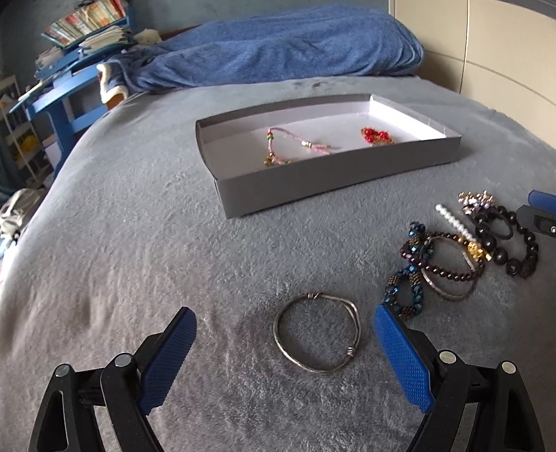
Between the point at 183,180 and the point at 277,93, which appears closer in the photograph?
the point at 183,180

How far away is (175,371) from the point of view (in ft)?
0.26

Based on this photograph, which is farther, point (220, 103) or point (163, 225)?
point (220, 103)

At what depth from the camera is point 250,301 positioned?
0.446ft

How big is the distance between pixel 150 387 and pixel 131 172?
0.972 feet

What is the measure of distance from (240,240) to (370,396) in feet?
0.43

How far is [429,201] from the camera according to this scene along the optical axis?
0.19m

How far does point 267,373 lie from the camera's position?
0.10m

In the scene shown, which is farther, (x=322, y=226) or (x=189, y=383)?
(x=322, y=226)

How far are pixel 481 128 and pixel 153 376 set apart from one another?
0.66 m

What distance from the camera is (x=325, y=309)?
0.419ft

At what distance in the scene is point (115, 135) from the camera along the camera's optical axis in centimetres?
42.1

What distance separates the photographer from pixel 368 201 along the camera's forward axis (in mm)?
195

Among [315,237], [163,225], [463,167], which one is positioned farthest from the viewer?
[463,167]

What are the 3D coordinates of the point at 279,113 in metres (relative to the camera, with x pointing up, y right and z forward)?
(0.163, 0.001, 0.330)

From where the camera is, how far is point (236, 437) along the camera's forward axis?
0.08 m

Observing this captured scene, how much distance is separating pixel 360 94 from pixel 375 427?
0.43 meters

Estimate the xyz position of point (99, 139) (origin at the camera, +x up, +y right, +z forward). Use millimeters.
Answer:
(199, -395, 411)

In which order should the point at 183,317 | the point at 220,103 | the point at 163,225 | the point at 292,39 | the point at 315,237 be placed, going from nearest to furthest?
the point at 183,317
the point at 315,237
the point at 163,225
the point at 220,103
the point at 292,39

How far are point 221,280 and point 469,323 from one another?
15.7cm

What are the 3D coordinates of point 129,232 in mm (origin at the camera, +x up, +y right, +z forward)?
(-4, -134, 191)

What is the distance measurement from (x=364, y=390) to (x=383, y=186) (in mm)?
176

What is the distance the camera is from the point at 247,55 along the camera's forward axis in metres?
0.77
